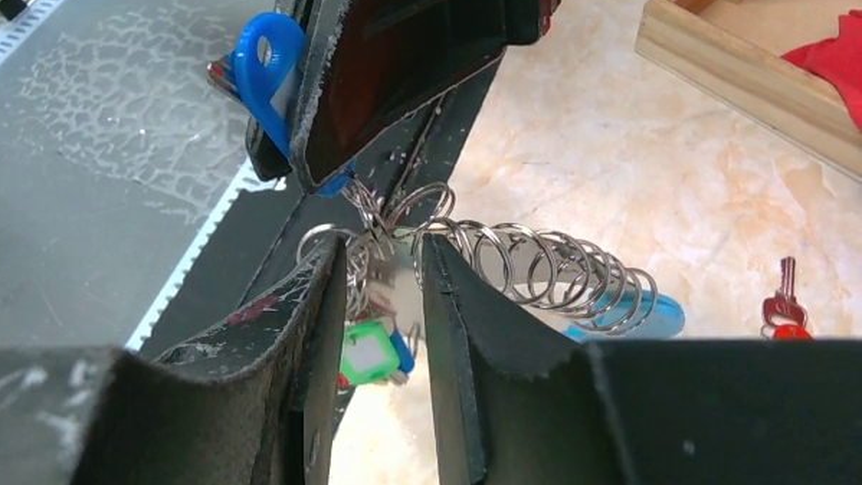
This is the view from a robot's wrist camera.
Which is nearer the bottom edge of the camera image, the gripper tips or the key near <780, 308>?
The key near <780, 308>

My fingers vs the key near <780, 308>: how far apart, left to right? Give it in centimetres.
Right 24 centimetres

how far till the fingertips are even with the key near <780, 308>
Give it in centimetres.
8 centimetres

